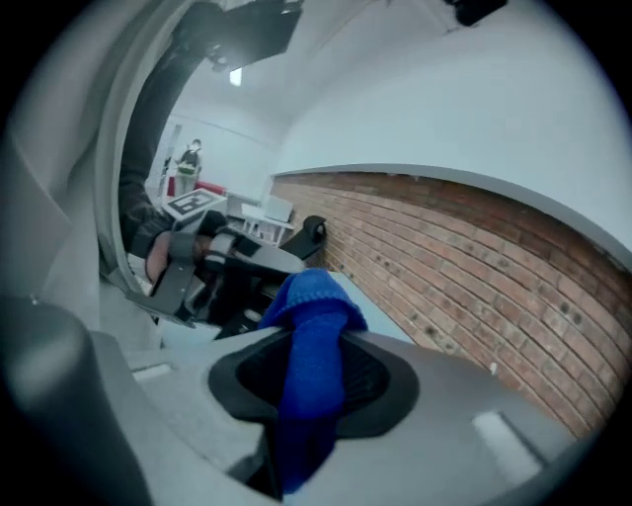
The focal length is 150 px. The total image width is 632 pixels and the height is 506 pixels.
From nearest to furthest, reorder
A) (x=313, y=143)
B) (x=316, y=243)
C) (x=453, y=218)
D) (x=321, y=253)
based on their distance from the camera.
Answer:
(x=453, y=218)
(x=316, y=243)
(x=321, y=253)
(x=313, y=143)

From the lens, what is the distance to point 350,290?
31.25 inches

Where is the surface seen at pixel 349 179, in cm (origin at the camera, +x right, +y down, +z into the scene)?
(25.2, -58.0, 108.9)

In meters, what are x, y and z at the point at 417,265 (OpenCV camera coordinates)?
(0.446, 0.054, 0.593)

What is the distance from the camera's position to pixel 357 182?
3.288ft

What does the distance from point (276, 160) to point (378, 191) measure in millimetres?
3237

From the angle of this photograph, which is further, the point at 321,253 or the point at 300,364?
the point at 321,253

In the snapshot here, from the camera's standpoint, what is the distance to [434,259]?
53.5cm

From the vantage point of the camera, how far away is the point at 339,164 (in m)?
0.990

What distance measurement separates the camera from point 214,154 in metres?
2.806

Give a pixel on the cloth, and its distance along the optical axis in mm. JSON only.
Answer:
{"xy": [312, 336], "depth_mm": 87}

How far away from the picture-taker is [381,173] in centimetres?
83.3

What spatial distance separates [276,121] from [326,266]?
3.998 m

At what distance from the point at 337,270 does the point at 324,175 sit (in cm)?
99.9

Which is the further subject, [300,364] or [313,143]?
[313,143]

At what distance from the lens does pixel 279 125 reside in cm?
301.1

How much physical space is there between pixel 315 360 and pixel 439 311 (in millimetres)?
647

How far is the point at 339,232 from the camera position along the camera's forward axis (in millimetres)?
1081
